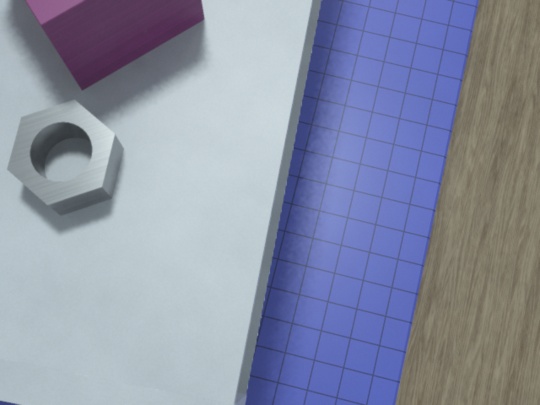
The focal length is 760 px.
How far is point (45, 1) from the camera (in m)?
0.269
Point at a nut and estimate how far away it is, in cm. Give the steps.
Position in the image: (51, 133)
Edge pixels: (21, 118), (112, 196)
Size in the image = √((112 - 21)² + (196 - 118)²) = 120 px
Physical size ≈ 4.7 cm
Depth = focal length × physical size / size in the image = 760 × 4.7 / 120 = 29.8 cm
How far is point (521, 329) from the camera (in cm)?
125.0
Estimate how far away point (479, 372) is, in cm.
123.3
